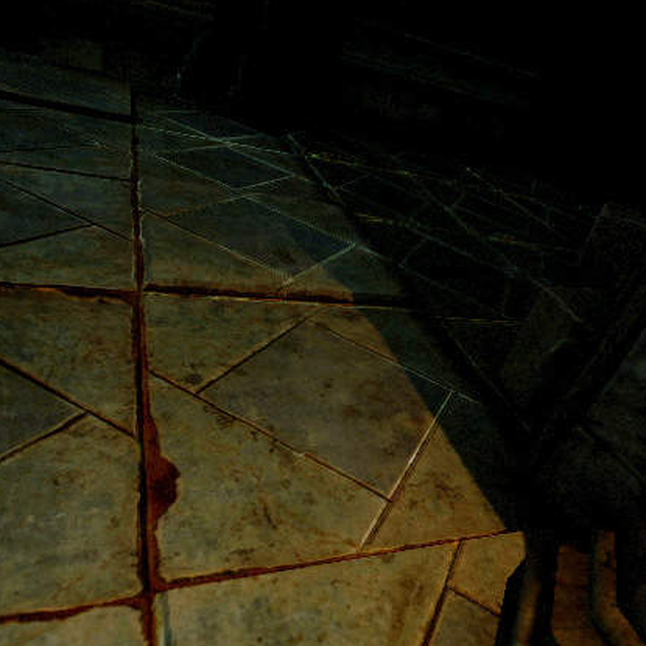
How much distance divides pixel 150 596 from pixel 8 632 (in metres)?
0.18

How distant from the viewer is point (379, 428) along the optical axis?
1220 mm

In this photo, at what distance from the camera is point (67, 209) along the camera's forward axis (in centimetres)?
181

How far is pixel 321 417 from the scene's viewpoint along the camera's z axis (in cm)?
120

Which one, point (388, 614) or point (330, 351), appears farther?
point (330, 351)

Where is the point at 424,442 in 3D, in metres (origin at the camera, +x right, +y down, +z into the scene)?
(0.25, 0.30, 1.22)

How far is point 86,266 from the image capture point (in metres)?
1.52

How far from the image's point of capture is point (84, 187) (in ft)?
6.58

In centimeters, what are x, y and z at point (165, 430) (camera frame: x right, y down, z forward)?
(-33, 23, 106)

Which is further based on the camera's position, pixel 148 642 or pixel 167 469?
pixel 167 469

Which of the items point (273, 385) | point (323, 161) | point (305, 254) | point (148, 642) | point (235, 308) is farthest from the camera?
point (323, 161)

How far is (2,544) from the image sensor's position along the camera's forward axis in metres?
0.81

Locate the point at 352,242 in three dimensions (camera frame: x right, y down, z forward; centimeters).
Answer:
(13, -33, 211)

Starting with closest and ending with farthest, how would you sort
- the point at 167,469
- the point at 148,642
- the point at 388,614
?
the point at 148,642 → the point at 388,614 → the point at 167,469

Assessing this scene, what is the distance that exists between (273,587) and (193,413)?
17.9 inches

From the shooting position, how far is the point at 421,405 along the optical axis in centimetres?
134

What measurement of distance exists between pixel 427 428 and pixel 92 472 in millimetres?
775

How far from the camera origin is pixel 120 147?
8.24ft

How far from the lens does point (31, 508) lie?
873mm

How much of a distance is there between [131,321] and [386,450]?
0.78 metres

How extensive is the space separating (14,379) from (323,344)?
770mm

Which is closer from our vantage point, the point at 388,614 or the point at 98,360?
the point at 388,614

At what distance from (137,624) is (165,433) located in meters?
0.39
